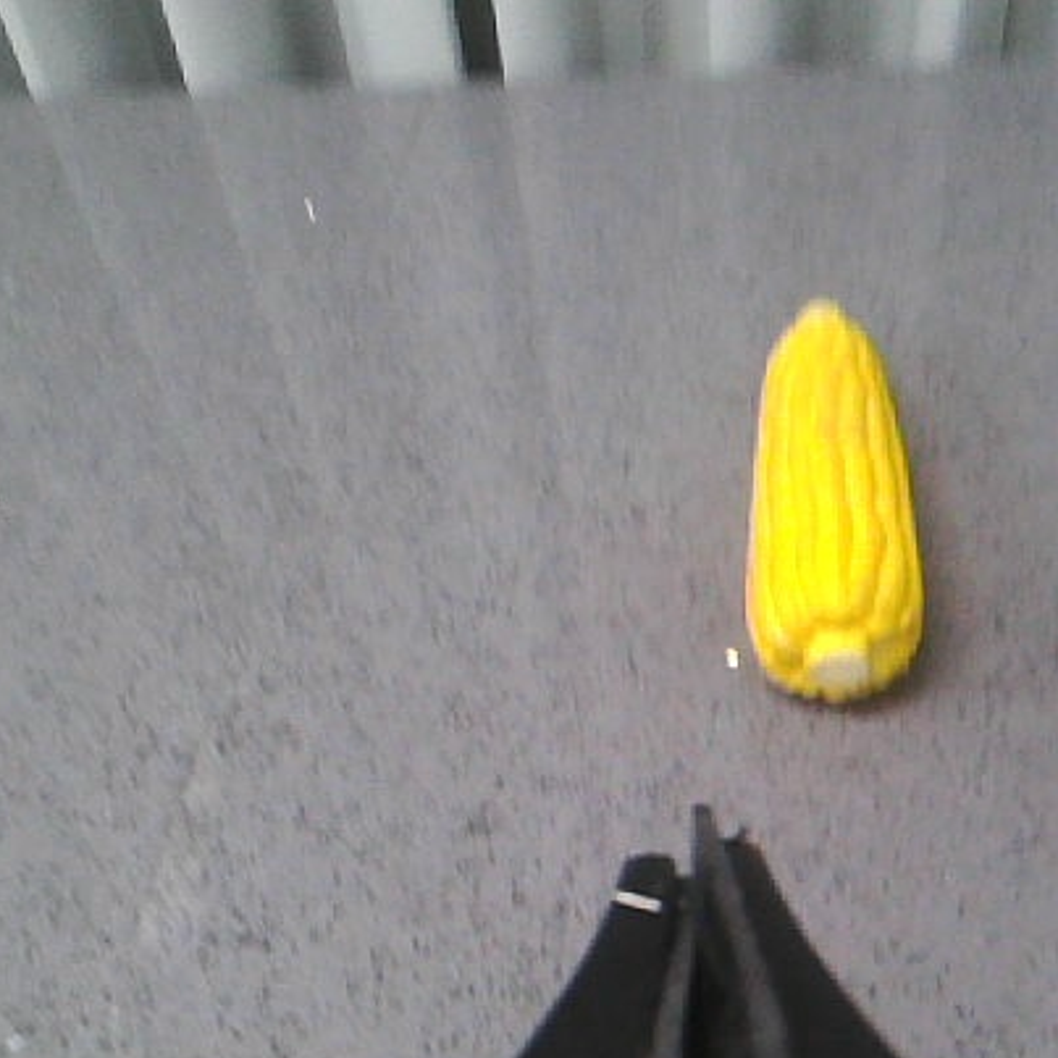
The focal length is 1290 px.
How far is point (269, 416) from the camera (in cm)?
48.6
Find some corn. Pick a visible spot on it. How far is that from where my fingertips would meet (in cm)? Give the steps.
Where the fingertips would meet: pixel (707, 951), depth ≈ 11.7 cm
Corn: pixel (830, 534), depth ≈ 36.3 cm
Forward = object depth - fingertip depth = 36.3 - 11.7 = 24.6 cm
Right of the fingertips ≈ 4.1 cm
Down from the fingertips ≈ -5.0 cm
Distance = √(forward² + right² + down²) = √(24.6² + 4.1² + (-5.0)²) = 25.4 cm
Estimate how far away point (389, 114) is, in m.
0.67
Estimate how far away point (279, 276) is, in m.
0.56
